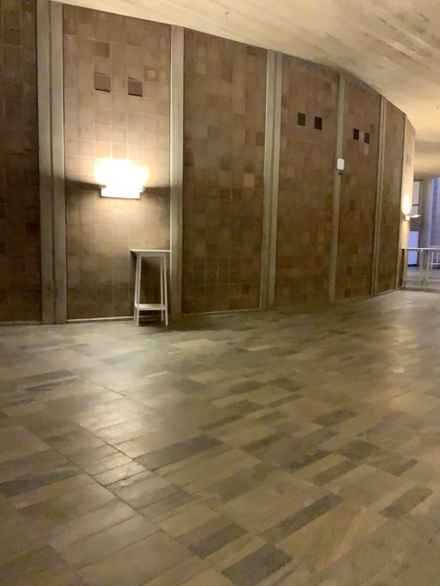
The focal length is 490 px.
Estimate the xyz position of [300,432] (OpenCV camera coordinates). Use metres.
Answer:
(0.58, 1.05, 3.50)

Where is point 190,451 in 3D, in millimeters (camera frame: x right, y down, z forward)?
(-188, 1072, 3180)

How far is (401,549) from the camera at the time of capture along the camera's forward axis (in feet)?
7.25

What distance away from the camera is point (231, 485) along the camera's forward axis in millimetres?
2738

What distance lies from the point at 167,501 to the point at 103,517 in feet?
1.11

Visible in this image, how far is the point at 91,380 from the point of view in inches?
181

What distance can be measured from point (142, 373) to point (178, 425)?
1350 mm

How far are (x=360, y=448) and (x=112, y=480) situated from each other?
1.62 metres

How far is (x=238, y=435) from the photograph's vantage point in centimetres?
345

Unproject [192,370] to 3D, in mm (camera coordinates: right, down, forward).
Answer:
(-271, 859, 4973)

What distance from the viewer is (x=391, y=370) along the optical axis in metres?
4.98

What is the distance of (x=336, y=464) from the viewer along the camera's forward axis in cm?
302

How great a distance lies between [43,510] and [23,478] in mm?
392

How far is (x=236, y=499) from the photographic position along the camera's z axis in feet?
8.52

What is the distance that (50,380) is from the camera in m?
4.58

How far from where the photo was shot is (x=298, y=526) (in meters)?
2.37
